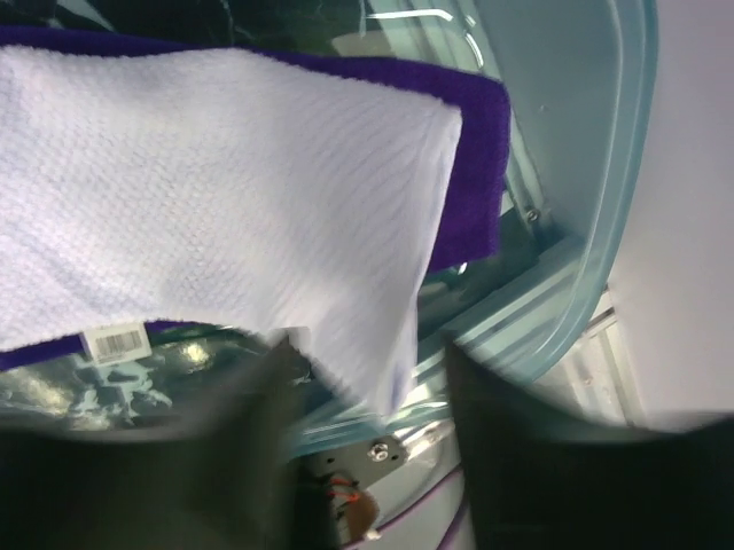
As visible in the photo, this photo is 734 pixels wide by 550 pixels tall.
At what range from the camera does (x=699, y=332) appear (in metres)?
0.309

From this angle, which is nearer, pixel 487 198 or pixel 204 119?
pixel 204 119

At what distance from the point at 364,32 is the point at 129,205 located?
0.148 meters

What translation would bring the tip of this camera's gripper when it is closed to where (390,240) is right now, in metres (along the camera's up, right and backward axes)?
(0.035, 0.009, -0.027)

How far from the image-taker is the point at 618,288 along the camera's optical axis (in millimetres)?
366

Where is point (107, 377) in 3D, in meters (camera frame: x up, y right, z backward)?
(-0.062, -0.168, -0.283)

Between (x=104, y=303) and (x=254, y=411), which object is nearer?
(x=254, y=411)

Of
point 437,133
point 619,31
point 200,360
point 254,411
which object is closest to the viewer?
point 254,411

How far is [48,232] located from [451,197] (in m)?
0.200

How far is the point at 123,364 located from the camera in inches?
11.09

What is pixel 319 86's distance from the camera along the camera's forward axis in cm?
17.5

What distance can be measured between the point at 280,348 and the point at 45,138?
5.16 inches

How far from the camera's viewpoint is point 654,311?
0.340 metres

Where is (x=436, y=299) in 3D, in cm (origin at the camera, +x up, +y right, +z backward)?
(-1.5, 4.8, -33.2)

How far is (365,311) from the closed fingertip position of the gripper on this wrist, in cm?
3.3

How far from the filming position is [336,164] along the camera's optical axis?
0.174 metres

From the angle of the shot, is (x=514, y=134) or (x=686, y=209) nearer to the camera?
(x=686, y=209)

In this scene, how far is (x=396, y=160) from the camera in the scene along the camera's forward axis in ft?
0.564

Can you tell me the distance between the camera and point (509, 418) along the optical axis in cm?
7.5

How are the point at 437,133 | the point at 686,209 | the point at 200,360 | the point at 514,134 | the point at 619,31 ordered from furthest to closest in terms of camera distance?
the point at 514,134
the point at 200,360
the point at 686,209
the point at 619,31
the point at 437,133

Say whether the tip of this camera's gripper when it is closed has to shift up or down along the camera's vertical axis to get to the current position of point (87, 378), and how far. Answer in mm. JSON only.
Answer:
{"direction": "down", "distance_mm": 43}

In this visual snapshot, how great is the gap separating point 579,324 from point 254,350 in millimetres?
209

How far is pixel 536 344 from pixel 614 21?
17.8 cm

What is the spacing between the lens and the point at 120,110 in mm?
168

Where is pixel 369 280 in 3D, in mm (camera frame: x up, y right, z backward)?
(0, -1, -180)

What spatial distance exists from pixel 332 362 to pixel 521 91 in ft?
0.713

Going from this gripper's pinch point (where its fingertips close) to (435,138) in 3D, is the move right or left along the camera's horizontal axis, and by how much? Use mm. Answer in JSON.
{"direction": "right", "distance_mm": 26}
